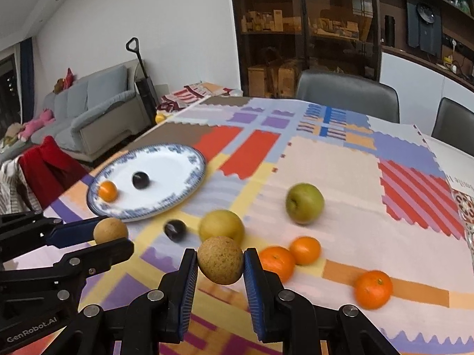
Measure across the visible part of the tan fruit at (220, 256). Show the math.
Physical span ≈ 2.7 cm
Endpoints: (220, 236), (220, 284)
Span in pixels = 284 − 236 = 48 px
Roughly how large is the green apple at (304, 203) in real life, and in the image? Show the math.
Physical span ≈ 4.8 cm
Endpoints: (293, 185), (314, 220)
Span in pixels = √((314 − 293)² + (220 − 185)²) = 41 px
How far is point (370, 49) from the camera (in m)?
0.79
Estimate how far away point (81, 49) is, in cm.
198.9
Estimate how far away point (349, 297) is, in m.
0.18
